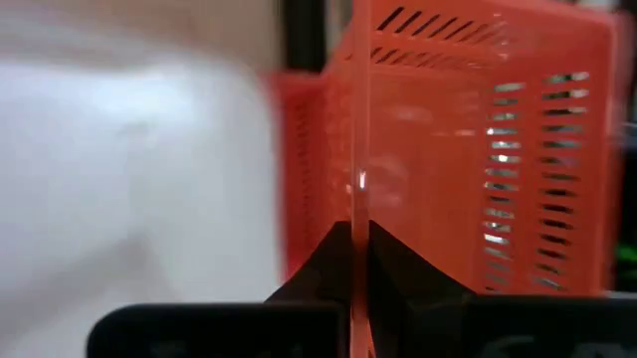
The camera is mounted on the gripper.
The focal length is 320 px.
Find the distance between the spot at pixel column 576, row 317 and the camera. Answer in inches. Format: JSON
=> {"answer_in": 1.3}
What is the depth value of the spot at pixel column 75, row 29, in inches? Format: JSON
=> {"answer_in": 4.9}
how far away is the spot at pixel column 94, row 24 from the camera in this shot
Answer in inches. Format: JSON
=> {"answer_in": 5.2}
Along the viewing direction, how far away is the spot at pixel column 223, row 209, in inches? Format: JSON
=> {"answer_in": 8.2}
Where along the depth axis is the spot at pixel column 497, row 95, counting from the camera, in inches? Format: JSON
=> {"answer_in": 7.4}
What is the depth value of the spot at pixel column 484, row 170, in inches? Format: JSON
=> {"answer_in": 7.8}
How far from the camera would you say the spot at pixel column 445, row 238 is, in inches? Format: JSON
=> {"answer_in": 7.7}
